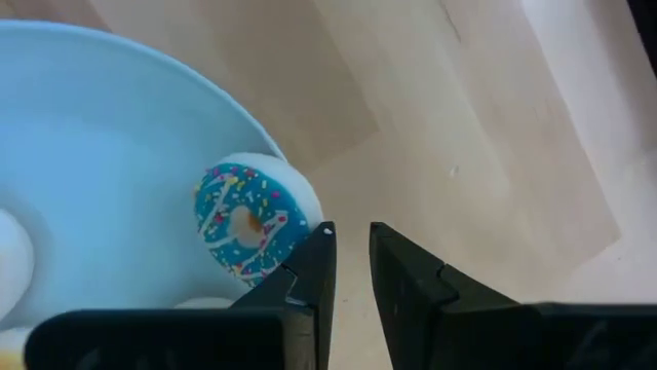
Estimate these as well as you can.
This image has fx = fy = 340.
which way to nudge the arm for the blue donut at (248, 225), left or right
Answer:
Left, as far as I can tell.
